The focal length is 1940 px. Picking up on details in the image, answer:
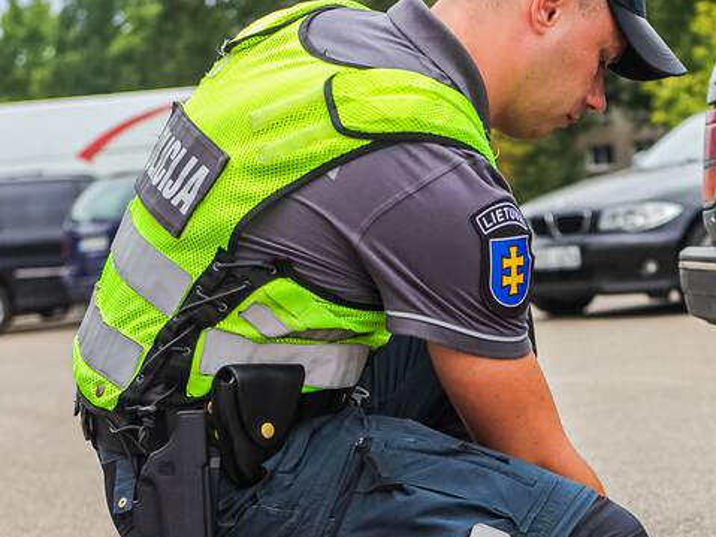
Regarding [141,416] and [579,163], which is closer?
[141,416]

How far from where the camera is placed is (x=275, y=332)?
2961 mm

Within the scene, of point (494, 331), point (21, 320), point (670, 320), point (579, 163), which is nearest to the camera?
point (494, 331)

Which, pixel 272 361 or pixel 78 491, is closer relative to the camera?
pixel 272 361

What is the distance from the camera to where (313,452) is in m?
2.96

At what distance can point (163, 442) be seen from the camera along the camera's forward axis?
9.85 feet

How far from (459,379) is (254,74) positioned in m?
0.58

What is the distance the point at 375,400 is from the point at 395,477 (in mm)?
372

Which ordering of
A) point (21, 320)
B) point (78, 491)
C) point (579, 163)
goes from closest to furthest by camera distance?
point (78, 491), point (21, 320), point (579, 163)

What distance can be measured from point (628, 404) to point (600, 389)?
0.80 metres

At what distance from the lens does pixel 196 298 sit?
9.71 feet

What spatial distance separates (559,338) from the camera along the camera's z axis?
12.6 metres

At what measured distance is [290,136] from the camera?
9.67ft

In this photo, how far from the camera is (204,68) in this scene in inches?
2169

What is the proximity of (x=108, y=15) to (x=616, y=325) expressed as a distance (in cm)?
6707

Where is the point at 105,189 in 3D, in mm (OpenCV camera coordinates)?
(-2508, -783, 19692)

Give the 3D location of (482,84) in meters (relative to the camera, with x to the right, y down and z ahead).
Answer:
(0.20, -0.29, 3.11)

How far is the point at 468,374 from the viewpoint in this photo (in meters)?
2.90

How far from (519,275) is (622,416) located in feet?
16.7

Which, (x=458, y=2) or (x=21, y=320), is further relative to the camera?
(x=21, y=320)

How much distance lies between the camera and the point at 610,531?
288 cm

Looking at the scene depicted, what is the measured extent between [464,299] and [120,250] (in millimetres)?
638

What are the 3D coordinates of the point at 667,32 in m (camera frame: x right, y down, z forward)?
(7.14, -5.46, 44.83)
